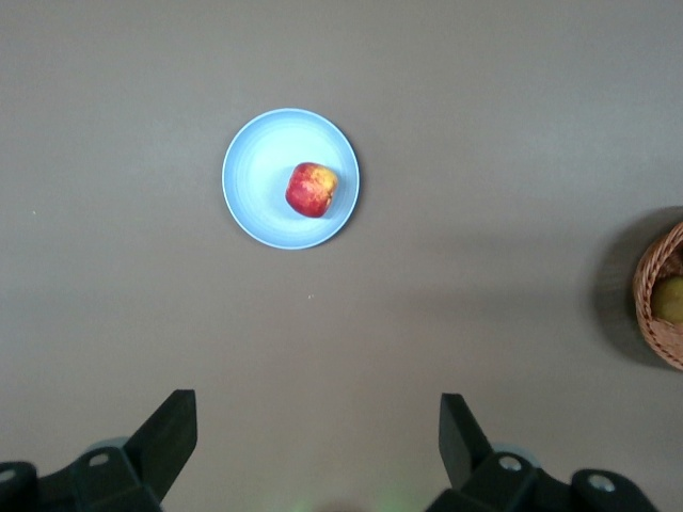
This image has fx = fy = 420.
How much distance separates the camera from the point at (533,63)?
It's 0.576 m away.

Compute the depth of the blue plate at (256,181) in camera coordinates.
I'd estimate 0.617 m.

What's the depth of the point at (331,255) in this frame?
It's 0.635 m away.

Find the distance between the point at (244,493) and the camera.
The camera is 0.711 m from the point at (244,493).

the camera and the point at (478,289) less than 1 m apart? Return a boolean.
true

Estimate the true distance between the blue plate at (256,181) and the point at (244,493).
~0.531 m

